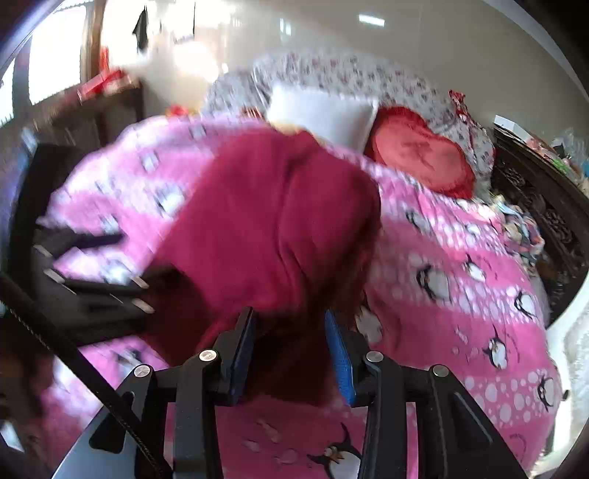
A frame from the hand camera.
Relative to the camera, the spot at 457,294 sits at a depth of 22cm.
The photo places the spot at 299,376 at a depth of 16cm.
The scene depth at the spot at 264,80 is 75cm.
